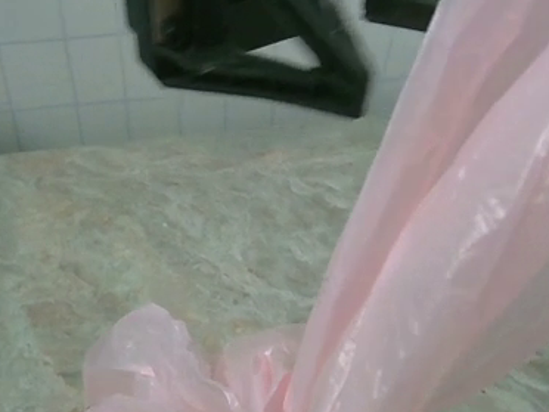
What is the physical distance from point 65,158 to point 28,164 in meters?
0.044

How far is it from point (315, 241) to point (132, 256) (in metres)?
0.192

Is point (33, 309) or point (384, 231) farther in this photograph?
point (33, 309)

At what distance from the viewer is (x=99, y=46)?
2.383 feet

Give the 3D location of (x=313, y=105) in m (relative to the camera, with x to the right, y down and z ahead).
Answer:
(0.010, -0.026, 0.155)

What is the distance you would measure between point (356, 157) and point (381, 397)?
0.692 m

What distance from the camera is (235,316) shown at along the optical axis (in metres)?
0.526

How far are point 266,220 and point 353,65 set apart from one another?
0.505 meters

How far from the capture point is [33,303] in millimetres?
522

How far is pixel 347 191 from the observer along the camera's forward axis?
0.699 m

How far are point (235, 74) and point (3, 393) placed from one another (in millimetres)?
390

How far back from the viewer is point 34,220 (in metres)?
0.615

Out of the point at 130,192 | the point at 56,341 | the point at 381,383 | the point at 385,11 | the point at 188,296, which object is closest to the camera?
the point at 381,383

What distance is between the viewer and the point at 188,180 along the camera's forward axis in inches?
27.29

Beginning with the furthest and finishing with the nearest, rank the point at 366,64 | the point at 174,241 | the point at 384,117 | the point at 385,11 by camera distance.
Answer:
the point at 384,117, the point at 174,241, the point at 385,11, the point at 366,64

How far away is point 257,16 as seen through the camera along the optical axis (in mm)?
194

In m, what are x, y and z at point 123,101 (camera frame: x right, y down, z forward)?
(-0.202, -0.139, 0.779)

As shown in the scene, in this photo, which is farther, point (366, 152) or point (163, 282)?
point (366, 152)

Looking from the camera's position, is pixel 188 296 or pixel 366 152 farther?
pixel 366 152

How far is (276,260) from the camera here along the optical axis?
0.590 metres

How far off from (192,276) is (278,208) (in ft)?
0.473

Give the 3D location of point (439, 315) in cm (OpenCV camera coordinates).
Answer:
(2.3, 1.5, 8.0)

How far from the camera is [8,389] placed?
44.8 cm
